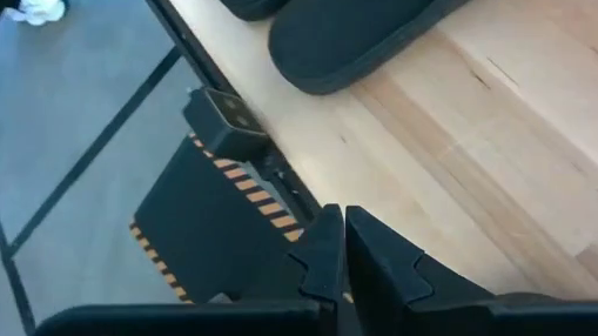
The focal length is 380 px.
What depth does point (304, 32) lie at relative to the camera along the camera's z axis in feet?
0.844

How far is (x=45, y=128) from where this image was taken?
1882mm

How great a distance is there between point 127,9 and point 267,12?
1.709 meters

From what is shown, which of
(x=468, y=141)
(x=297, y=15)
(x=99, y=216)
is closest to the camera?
(x=468, y=141)

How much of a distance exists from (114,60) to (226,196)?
2.927 feet

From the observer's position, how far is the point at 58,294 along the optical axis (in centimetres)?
168.0

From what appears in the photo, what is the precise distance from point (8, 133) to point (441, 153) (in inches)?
95.16

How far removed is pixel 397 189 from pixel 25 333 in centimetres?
210.3

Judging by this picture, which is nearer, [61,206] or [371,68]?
[371,68]

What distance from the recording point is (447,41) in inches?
9.59

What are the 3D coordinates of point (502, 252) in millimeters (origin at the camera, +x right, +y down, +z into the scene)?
(117, 48, 215)

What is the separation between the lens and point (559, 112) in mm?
209

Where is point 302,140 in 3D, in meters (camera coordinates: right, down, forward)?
(0.003, -0.021, 0.284)

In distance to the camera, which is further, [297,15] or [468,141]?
[297,15]

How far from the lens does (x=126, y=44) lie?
168.5 cm

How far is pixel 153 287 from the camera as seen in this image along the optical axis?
1.434 metres

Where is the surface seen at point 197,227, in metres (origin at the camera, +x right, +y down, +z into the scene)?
(-0.354, 0.207, 1.367)

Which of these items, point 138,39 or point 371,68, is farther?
point 138,39

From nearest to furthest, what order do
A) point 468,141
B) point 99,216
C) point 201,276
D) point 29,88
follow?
point 468,141 → point 201,276 → point 99,216 → point 29,88

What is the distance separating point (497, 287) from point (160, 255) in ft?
4.565

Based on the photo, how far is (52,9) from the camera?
6.234 feet

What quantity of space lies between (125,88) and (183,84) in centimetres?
33.3

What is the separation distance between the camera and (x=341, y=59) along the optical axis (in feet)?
0.800
